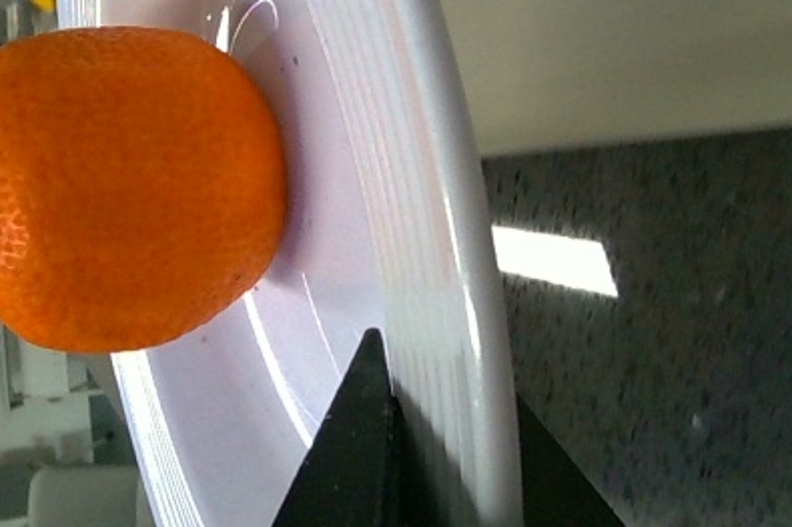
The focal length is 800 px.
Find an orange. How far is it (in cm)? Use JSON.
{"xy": [113, 155], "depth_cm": 14.1}
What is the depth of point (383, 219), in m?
0.079
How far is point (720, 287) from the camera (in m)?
0.169
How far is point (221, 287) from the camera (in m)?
0.162
